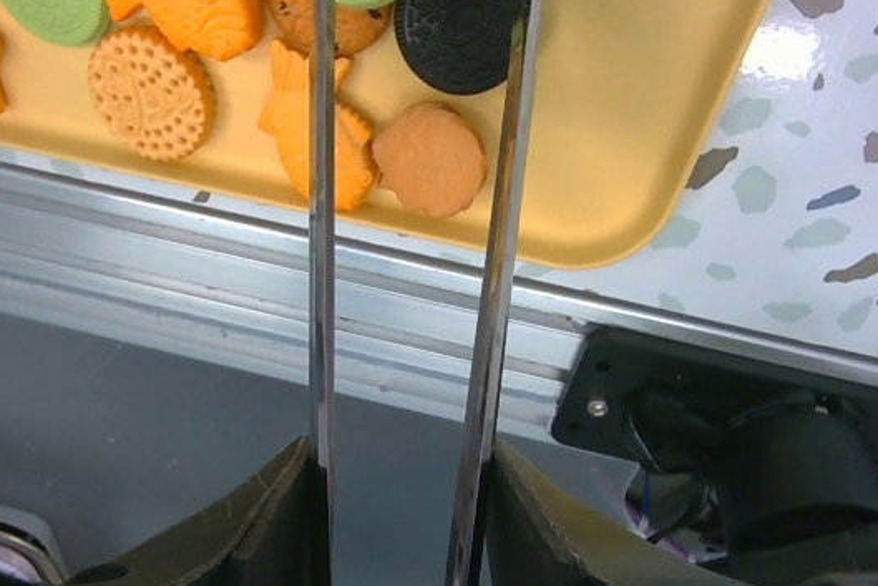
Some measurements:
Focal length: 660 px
Query: In which horizontal direction in the image should the gripper be moved to line up with the patterned round biscuit near (x=55, y=0)?
Result: Left
Query: For the yellow plastic tray near (x=643, y=42), the stationary target, which direction must the black disc near (x=453, y=20) be moved horizontally in the image?
Result: Right
Query: As the image shows it, is the black disc near (x=453, y=20) left or right of the orange cookie near (x=151, y=90)?
Result: Right
